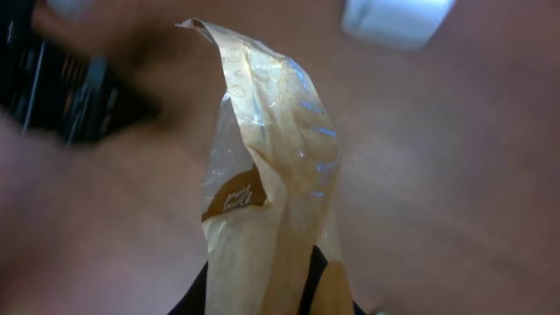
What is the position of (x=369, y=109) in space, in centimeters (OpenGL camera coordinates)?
(10.0, 5.0, -30.9)

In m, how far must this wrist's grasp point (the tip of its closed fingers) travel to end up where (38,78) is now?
0.208

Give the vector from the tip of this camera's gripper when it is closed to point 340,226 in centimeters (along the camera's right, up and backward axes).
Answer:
(6.9, -4.1, -21.2)

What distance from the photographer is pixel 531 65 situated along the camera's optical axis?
284 mm

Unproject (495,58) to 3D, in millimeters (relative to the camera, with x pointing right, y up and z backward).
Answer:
(225, 101, -290)

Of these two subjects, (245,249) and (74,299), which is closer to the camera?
(245,249)

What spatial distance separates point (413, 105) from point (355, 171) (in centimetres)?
9.3

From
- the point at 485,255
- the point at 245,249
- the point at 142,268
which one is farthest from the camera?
the point at 142,268

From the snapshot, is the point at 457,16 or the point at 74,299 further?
the point at 74,299

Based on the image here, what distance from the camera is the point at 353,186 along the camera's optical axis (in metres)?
0.307

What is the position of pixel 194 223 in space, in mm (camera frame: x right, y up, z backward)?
(-98, -80, -336)

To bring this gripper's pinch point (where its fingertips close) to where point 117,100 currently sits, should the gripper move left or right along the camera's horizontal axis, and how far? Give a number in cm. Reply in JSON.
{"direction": "left", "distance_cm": 12.5}

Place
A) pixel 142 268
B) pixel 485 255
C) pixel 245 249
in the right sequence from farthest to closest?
pixel 142 268, pixel 485 255, pixel 245 249

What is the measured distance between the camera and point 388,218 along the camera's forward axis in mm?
299

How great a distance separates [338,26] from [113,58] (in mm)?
289

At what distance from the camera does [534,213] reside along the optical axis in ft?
0.904

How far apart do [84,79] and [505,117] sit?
381 millimetres

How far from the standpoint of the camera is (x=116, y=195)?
356 mm

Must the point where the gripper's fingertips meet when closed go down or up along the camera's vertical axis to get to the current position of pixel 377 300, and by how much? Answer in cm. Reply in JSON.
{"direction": "down", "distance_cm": 11.7}

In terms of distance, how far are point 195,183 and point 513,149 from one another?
342mm

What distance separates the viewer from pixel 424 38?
285 mm

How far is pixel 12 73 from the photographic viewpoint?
19.2 centimetres

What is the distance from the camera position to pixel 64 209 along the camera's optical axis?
1.209 feet

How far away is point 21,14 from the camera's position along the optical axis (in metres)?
0.204

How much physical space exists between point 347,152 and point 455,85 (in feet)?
0.431

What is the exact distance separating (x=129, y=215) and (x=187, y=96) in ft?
0.542

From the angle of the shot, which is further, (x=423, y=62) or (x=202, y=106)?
(x=202, y=106)
